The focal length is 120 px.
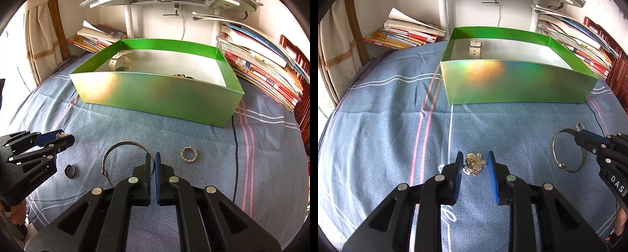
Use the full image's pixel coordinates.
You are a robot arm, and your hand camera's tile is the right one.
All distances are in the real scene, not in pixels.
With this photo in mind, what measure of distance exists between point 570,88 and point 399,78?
0.341 meters

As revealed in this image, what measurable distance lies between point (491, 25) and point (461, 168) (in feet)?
1.817

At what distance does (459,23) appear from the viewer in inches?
15.21

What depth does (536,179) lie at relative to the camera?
12.0 centimetres

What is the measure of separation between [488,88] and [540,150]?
0.107 m

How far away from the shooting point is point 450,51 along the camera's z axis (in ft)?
0.600

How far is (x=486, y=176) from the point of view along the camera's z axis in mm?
126

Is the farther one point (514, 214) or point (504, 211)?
point (504, 211)

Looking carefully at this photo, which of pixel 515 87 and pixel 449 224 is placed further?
pixel 515 87

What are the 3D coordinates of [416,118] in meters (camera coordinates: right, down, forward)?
(-0.085, -0.010, 0.169)

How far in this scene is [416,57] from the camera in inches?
11.29

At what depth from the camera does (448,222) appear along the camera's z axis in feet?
0.319

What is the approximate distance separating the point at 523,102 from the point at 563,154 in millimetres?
102

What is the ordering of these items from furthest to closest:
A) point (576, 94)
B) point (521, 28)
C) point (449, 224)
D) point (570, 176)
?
1. point (521, 28)
2. point (576, 94)
3. point (570, 176)
4. point (449, 224)

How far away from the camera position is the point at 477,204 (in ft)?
0.358

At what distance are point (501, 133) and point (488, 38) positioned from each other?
257 millimetres

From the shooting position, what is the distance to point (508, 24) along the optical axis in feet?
1.249

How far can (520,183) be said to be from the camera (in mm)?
70

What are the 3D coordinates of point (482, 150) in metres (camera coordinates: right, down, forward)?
(0.012, 0.029, 0.143)

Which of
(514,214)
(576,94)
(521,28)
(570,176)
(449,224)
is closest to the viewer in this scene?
(514,214)

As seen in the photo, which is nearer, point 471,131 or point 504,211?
point 504,211

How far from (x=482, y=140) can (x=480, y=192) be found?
0.063 metres

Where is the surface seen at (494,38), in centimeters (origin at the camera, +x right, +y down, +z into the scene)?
(5.5, -22.6, 25.7)
